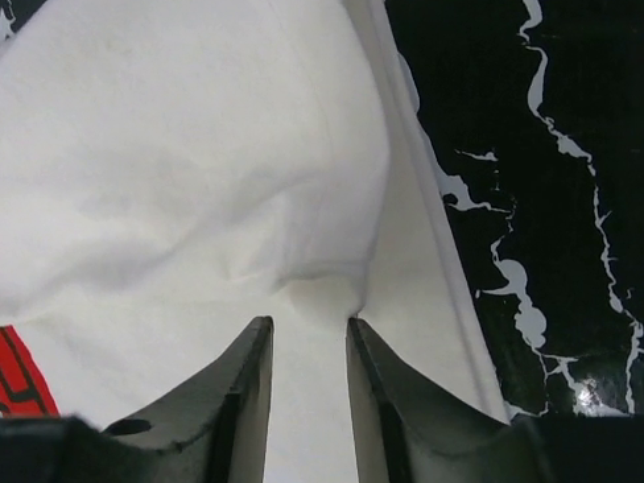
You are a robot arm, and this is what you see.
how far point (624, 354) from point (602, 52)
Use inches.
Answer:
3 inches
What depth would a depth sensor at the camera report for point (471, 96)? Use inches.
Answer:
6 inches
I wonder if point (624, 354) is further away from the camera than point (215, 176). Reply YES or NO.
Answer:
NO
